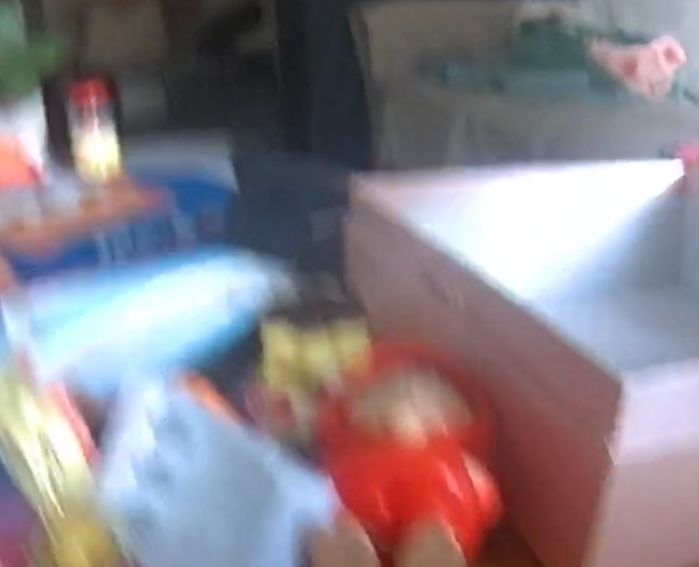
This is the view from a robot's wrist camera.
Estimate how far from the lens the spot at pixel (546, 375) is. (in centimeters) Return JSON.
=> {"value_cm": 20.2}
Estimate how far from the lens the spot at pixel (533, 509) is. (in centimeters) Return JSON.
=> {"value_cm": 21.2}
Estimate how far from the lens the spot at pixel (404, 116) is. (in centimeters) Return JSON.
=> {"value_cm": 176.9}
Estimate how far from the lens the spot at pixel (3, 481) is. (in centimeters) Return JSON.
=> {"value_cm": 25.0}
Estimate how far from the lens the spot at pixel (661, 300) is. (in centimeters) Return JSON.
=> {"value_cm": 38.0}
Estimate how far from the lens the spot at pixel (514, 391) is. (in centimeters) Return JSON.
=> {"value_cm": 21.7}
